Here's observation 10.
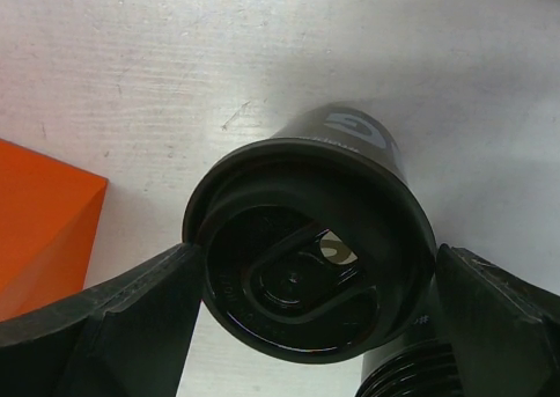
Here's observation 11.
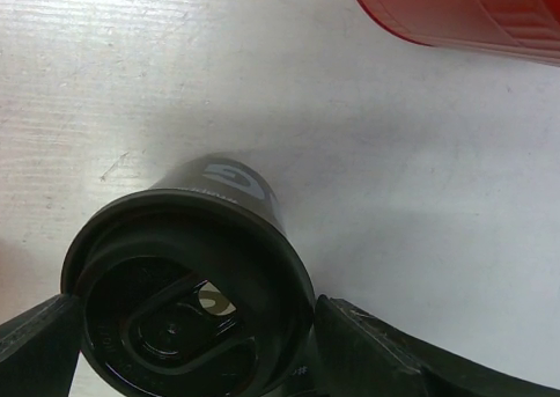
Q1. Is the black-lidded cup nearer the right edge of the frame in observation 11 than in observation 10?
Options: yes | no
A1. no

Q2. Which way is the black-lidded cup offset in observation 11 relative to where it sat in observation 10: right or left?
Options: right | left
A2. left

